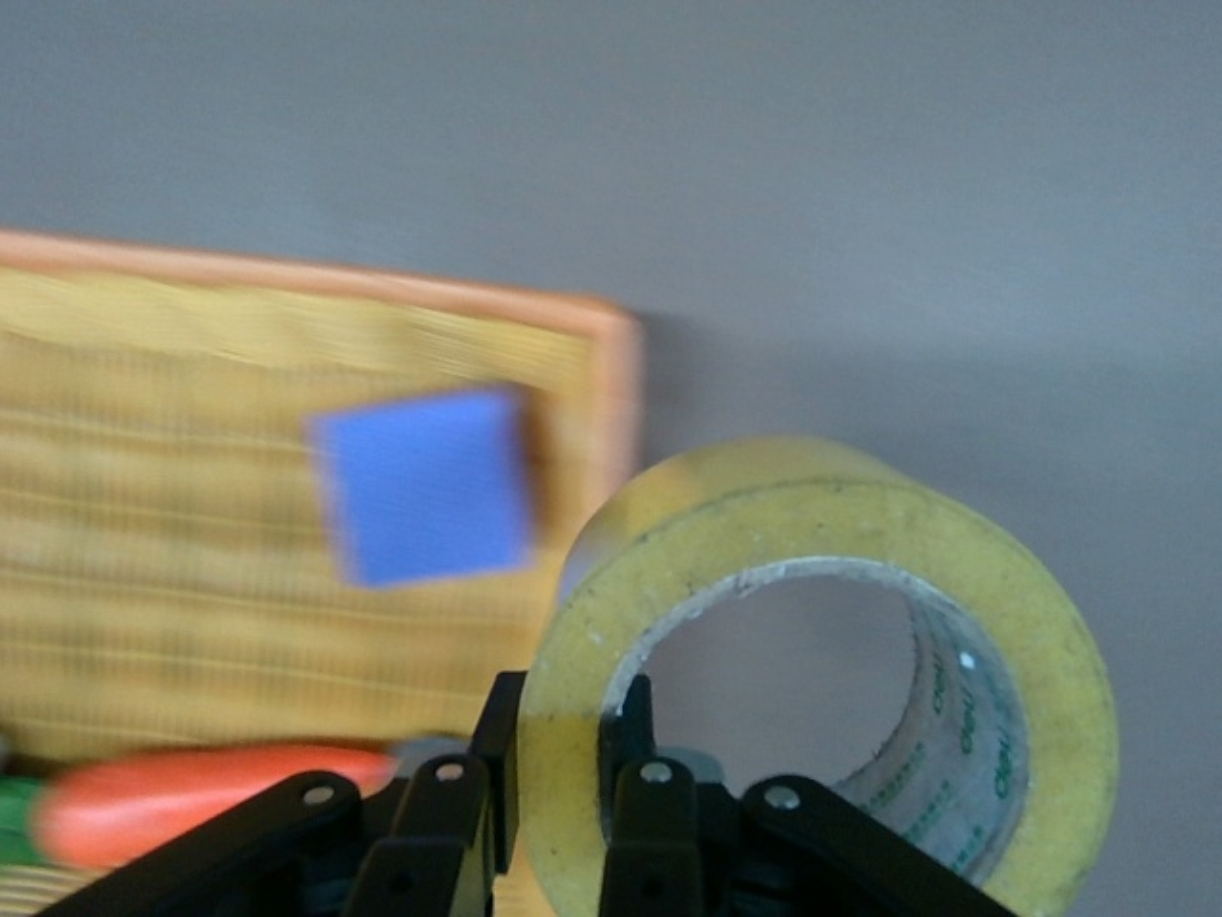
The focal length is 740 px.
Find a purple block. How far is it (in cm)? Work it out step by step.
Pixel: (424, 482)
Edge pixels: (328, 500), (523, 477)
Apparent span = √((523 − 328)² + (500 − 477)²) = 196 px
Real span ≈ 6.6 cm
Distance = focal length × real span ÷ apparent span = 740 × 6.6 ÷ 196 = 24.9 cm
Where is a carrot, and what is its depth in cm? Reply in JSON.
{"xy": [193, 803], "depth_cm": 30.7}
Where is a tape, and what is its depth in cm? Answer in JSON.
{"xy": [821, 669], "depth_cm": 33.2}
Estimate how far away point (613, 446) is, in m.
0.248
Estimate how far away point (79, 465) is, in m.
0.309
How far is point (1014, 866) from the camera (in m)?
0.136
